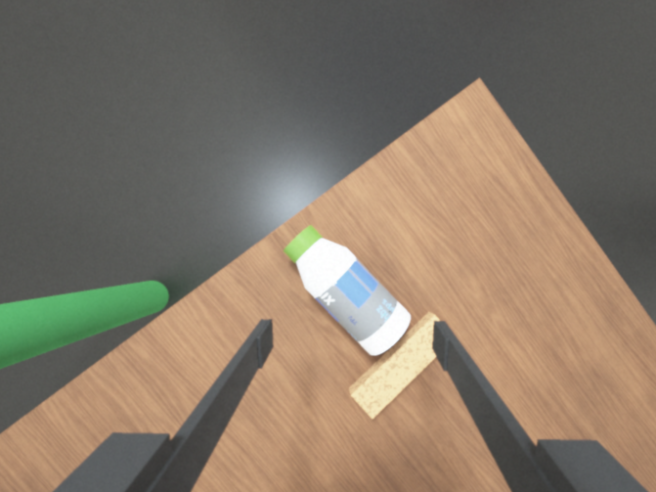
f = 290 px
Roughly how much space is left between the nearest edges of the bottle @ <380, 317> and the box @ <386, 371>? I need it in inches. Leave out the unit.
0.7

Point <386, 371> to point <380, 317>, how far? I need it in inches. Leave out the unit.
2.4

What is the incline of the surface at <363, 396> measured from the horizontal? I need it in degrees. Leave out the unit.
0

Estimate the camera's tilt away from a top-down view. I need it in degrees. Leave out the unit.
3

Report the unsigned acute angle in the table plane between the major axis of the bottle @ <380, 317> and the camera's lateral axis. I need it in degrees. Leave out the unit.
46

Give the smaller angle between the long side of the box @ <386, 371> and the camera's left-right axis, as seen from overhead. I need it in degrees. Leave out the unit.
41

